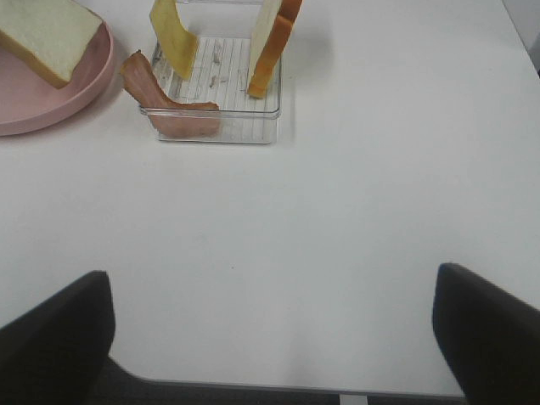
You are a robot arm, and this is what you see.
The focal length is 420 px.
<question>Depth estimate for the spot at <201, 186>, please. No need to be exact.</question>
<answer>16in.</answer>
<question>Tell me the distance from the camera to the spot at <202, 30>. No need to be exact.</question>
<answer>21in.</answer>
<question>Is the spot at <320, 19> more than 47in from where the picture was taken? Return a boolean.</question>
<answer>False</answer>
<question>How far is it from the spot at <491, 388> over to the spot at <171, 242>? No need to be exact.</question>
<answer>12in.</answer>
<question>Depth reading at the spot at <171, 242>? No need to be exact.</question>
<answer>14in.</answer>
